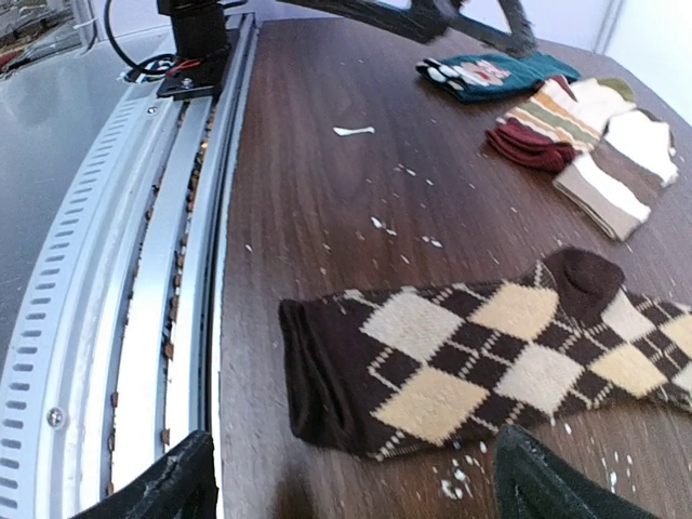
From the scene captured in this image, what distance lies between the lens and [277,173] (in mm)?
250

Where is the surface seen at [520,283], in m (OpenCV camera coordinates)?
(0.092, 0.014, 0.185)

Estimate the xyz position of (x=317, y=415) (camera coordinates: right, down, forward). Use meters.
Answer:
(-0.014, 0.068, 0.147)

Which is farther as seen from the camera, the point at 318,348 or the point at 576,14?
the point at 576,14

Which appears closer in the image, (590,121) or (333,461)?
(333,461)

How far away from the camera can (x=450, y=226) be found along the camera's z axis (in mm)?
226

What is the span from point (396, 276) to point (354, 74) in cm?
25.9

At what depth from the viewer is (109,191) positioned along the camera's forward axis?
0.759 ft

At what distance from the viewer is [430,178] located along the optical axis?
0.253 metres

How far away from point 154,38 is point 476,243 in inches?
22.08

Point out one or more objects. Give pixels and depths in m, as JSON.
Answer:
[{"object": "metal rail", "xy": [131, 269], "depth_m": 0.194}, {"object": "teal sock", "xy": [486, 74], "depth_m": 0.362}, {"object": "dark cuff", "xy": [324, 374], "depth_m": 0.154}]

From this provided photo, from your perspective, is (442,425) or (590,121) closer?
(442,425)

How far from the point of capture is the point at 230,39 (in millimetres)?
424

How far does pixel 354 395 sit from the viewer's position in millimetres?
150

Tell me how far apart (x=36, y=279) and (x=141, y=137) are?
0.154 metres

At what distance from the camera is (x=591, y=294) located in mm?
172

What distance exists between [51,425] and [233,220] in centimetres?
16.2

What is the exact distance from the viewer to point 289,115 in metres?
0.300
